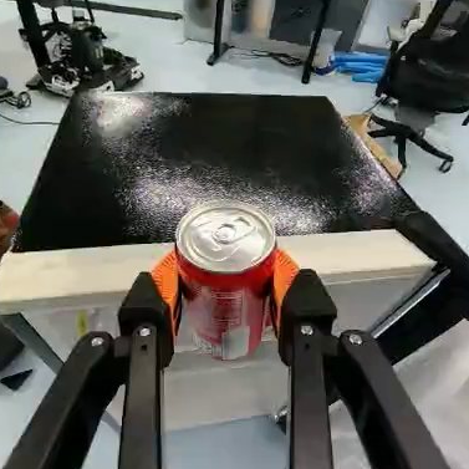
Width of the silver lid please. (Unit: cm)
About 5.6 cm.
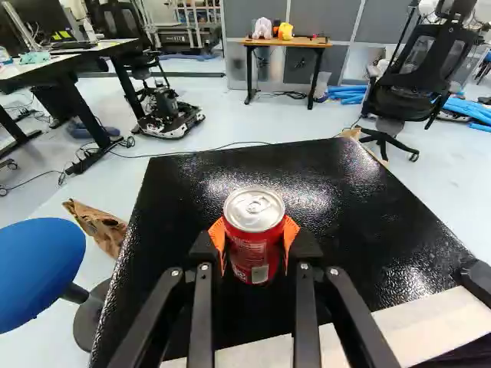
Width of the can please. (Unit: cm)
About 4.8 cm.
